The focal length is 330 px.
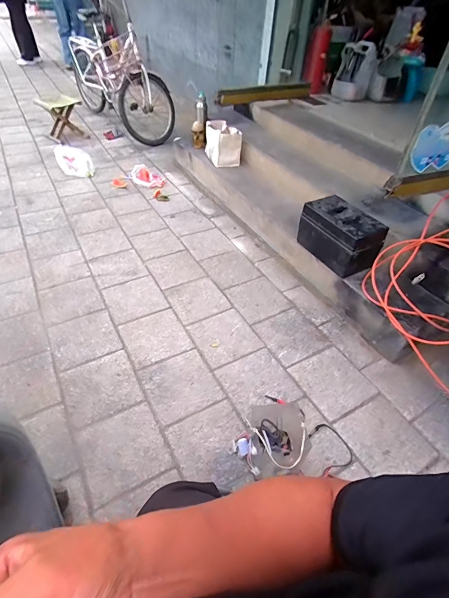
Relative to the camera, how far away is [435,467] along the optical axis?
101.3 cm

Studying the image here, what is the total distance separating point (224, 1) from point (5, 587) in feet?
9.698

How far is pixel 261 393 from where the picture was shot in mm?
1179

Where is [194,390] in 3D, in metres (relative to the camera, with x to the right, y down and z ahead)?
(-0.108, 0.326, 1.185)

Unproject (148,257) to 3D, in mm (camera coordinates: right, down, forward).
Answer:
(-406, -219, 1772)

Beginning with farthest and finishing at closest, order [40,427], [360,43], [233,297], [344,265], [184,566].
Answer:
[360,43]
[233,297]
[344,265]
[40,427]
[184,566]

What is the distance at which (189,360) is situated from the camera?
1275 millimetres

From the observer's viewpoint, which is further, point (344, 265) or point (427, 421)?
point (344, 265)

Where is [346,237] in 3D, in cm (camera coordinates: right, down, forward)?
(46.5, -23.5, 126.6)

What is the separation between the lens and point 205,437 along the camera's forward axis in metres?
1.064

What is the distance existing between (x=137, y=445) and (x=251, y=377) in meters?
0.448

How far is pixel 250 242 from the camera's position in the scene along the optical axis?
182.9 centimetres

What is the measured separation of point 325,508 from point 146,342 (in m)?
1.072

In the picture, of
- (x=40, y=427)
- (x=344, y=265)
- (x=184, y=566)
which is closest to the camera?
(x=184, y=566)

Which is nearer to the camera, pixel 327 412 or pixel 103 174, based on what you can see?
pixel 327 412

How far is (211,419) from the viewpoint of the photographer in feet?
3.637

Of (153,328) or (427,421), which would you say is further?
(153,328)

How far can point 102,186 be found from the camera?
2.242 metres

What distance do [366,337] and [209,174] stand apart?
140.2 cm

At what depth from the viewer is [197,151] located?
219.3cm

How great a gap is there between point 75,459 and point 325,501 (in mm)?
899

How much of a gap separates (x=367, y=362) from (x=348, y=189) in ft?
2.863

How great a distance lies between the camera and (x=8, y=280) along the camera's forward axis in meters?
1.539
